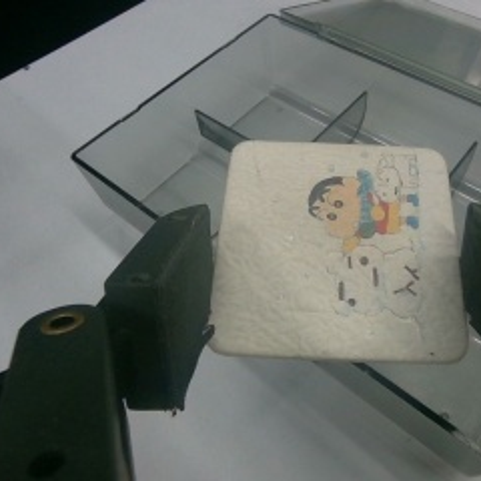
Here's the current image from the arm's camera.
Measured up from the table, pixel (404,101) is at 0.029 meters.
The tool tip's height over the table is 0.068 meters.
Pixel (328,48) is 0.039 meters above the table.
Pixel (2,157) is 0.000 meters above the table.
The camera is 0.166 meters above the table.
